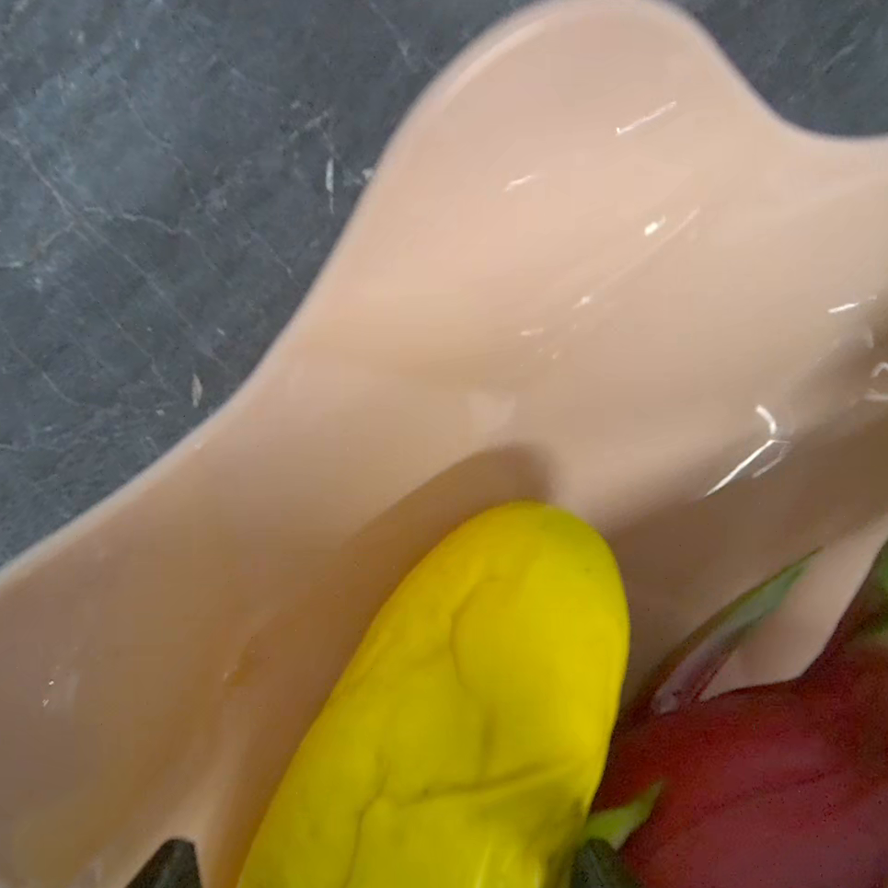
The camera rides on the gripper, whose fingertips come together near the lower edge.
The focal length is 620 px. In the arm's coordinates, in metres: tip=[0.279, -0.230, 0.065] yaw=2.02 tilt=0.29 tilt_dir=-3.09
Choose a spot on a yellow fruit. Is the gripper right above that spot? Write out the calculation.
Yellow fruit: pixel (402, 878)
Going straight down, the gripper lands at: (370, 886)
Error right in the image ~ 0.004 m
Error up in the image ~ 0.004 m
Image right, in the arm's axes = (cos(yaw), sin(yaw)) = (cos(2.02), sin(2.02)) = (-0.434, 0.901)
Image up, in the arm's axes = (-sin(yaw), cos(yaw)) = (-0.901, -0.434)
Move = error right * image right + error up * image up = 0.004 * (-0.434, 0.901) + 0.004 * (-0.901, -0.434) = (-0.005, 0.002) m
New position = tip + move = (0.279, -0.230) + (-0.005, 0.002) = (0.274, -0.228) m
Length of the move = sqrt((-0.005)**2 + 0.002**2) = 0.005 m
Lined up (within 0.02 m)? 0.005 < 0.02, so yes
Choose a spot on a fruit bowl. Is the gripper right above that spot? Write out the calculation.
Fruit bowl: pixel (660, 310)
Going straight down, the gripper lands at: (370, 886)
Error right in the image ~ 0.047 m
Error up in the image ~ 0.081 m
Image right, in the arm's axes = (cos(yaw), sin(yaw)) = (cos(2.02), sin(2.02)) = (-0.434, 0.901)
Image up, in the arm's axes = (-sin(yaw), cos(yaw)) = (-0.901, -0.434)
Move = error right * image right + error up * image up = 0.047 * (-0.434, 0.901) + 0.081 * (-0.901, -0.434) = (-0.093, 0.007) m
New position = tip + move = (0.279, -0.230) + (-0.093, 0.007) = (0.186, -0.223) m
Length of the move = sqrt((-0.093)**2 + 0.007**2) = 0.093 m
Lined up (within 0.02 m)? 0.093 >= 0.02, so no
